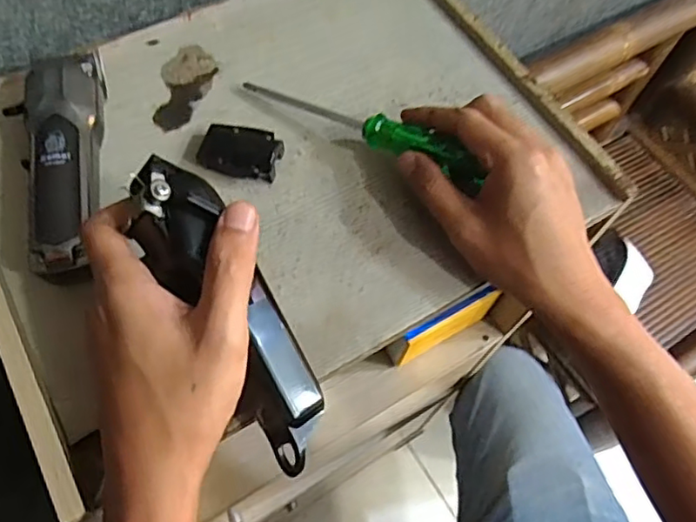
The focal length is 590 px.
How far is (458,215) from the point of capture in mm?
357

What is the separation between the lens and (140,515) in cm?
27.0

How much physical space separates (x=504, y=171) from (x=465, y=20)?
192 millimetres

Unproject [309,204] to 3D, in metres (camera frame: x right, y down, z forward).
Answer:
(-0.026, -0.038, 0.396)

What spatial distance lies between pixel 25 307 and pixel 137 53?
0.205 m

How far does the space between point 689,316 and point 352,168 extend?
84.9 centimetres

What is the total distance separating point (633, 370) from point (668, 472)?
0.069 meters

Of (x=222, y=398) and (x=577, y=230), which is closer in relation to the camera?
(x=222, y=398)

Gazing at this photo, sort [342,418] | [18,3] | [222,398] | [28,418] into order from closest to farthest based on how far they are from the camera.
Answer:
1. [222,398]
2. [28,418]
3. [18,3]
4. [342,418]

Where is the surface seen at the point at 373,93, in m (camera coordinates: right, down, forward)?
(0.019, -0.126, 0.442)

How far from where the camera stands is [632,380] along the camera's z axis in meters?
0.347

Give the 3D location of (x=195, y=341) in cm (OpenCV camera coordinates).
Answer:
(-7.2, 3.7, 27.9)

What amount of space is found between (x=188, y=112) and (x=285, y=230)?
120mm

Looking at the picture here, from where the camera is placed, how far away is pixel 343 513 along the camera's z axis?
1.142m

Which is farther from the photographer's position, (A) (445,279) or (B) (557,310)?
(A) (445,279)

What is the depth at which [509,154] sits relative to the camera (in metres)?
0.335

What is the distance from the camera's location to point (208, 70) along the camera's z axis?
0.441 metres

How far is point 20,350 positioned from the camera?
0.333 m

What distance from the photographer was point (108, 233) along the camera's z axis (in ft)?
0.996

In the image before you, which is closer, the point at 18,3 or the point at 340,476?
the point at 18,3

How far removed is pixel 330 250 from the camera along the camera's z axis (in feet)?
1.255

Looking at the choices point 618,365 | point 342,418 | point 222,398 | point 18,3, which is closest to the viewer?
point 222,398

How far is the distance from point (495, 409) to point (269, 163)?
0.490m
